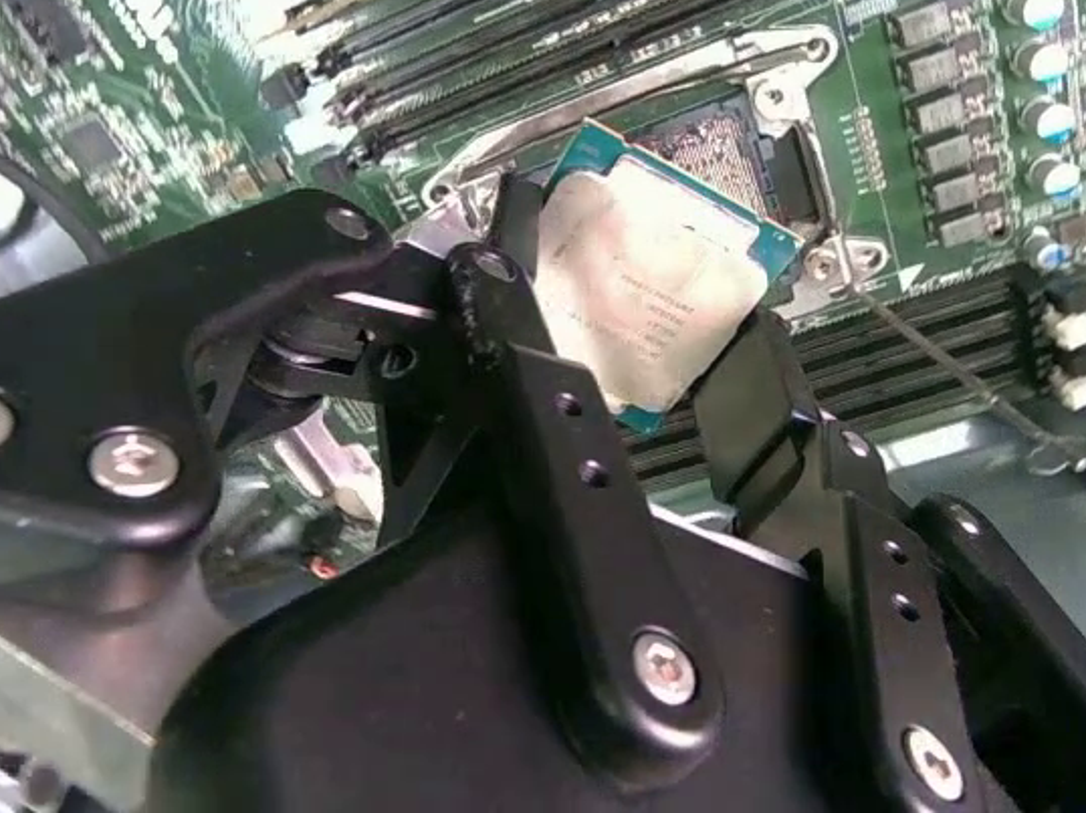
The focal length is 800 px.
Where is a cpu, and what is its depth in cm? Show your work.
Location: (653, 257)
Edges: (539, 227), (728, 340)
Span in the image = sqrt((728 - 539)^2 + (340 - 227)^2) = 220 px
Real span ≈ 4.1 cm
Distance from the camera = focal length * real span / span in the image = 800 * 4.1 / 220 = 14.9 cm
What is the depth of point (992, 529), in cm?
11.8
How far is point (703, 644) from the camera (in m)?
0.068
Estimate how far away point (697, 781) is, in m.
0.063
